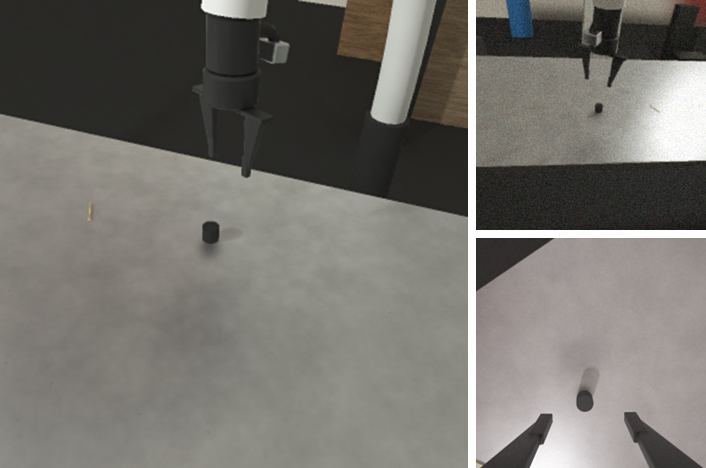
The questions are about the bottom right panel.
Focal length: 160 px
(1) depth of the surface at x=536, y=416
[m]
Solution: 0.24
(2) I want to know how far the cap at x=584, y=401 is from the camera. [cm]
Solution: 22
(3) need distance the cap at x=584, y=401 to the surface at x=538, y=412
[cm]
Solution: 8
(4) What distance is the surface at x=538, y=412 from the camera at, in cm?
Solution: 24
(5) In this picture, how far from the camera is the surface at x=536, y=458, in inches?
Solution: 10
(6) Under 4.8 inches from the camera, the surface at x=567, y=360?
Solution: No.
